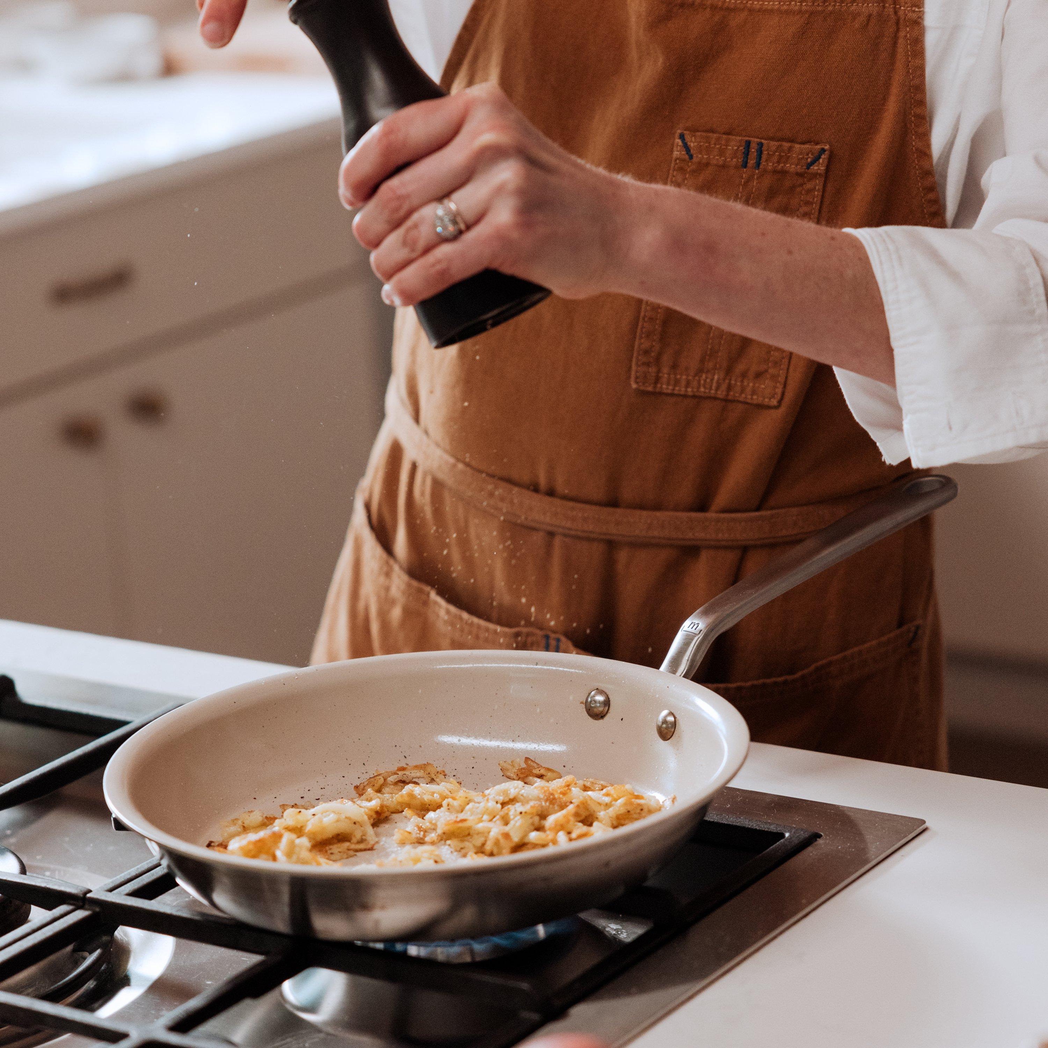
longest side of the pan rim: 25.0 cm
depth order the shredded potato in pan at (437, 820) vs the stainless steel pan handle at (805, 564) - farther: the stainless steel pan handle
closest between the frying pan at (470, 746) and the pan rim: the pan rim
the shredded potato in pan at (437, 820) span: 18.1 cm
